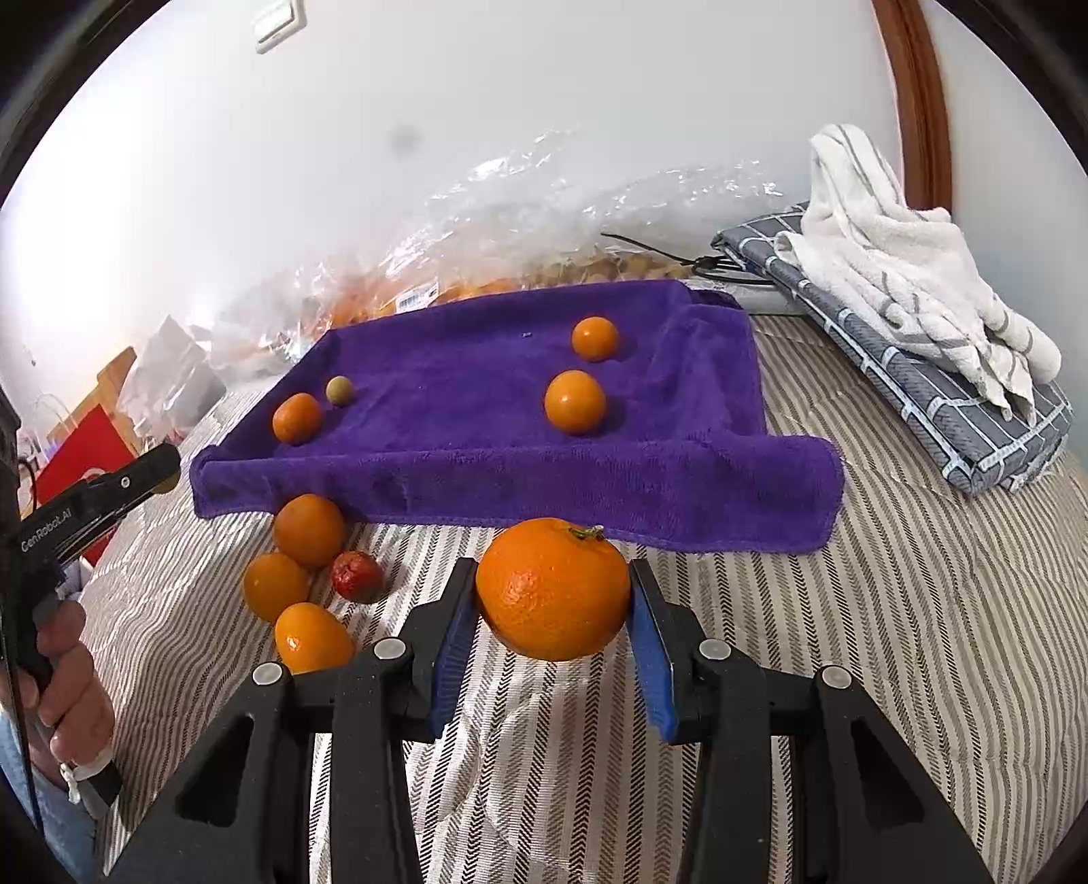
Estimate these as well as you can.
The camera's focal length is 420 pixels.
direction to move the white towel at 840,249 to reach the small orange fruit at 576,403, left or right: left
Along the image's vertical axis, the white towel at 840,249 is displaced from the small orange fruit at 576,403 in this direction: up.
